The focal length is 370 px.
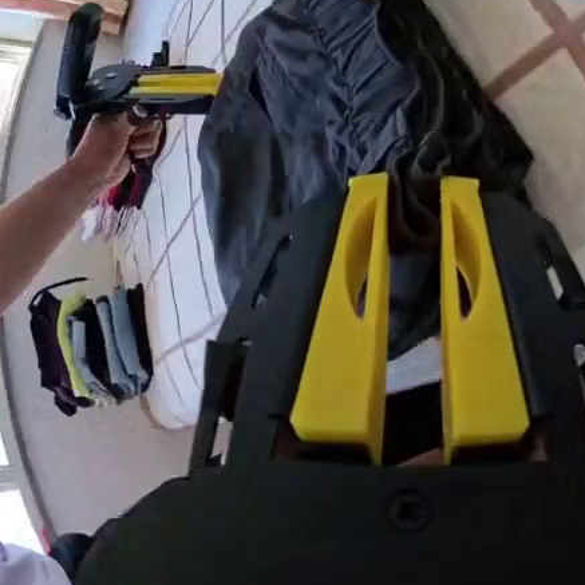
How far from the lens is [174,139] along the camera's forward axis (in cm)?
84.0

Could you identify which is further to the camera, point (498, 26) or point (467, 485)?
point (498, 26)

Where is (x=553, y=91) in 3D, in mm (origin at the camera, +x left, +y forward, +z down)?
(-161, 172, -128)

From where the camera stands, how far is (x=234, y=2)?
589mm

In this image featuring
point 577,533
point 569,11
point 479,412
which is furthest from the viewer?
point 569,11

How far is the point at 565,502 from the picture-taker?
1.60 inches

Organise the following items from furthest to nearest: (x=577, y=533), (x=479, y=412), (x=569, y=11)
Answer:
(x=569, y=11) > (x=479, y=412) > (x=577, y=533)

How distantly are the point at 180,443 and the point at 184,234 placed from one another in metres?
1.09

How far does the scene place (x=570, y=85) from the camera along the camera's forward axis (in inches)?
6.35

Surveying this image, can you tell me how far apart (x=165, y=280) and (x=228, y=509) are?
3.068 feet

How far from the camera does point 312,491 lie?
0.05 meters

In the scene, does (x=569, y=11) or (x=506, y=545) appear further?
(x=569, y=11)

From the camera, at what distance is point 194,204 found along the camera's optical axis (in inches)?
28.26

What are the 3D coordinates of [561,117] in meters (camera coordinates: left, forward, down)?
(-0.164, 0.172, -0.109)

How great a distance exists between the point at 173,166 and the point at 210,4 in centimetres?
38.1

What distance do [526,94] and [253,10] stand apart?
0.52m

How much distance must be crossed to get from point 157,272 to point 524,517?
3.435ft

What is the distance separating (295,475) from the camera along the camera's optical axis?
57mm

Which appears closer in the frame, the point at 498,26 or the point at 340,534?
the point at 340,534

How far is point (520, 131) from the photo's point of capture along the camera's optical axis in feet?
0.65

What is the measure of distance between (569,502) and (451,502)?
18 millimetres

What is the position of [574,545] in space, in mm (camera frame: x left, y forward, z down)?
(-36, 37, 39)

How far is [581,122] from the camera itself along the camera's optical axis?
162mm
